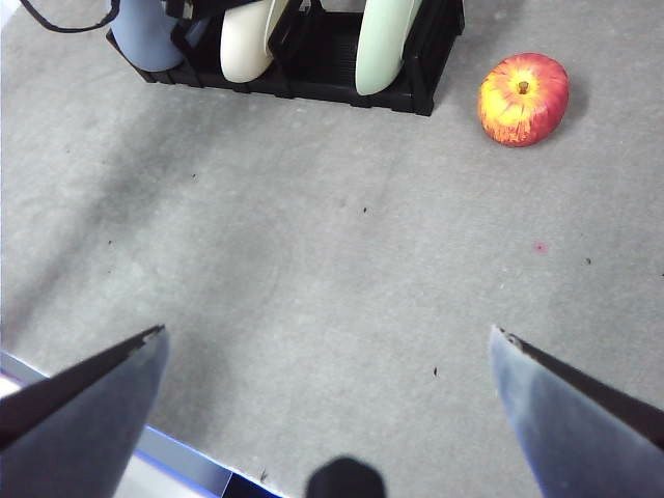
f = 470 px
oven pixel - Can't see any oven.
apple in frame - Yes.
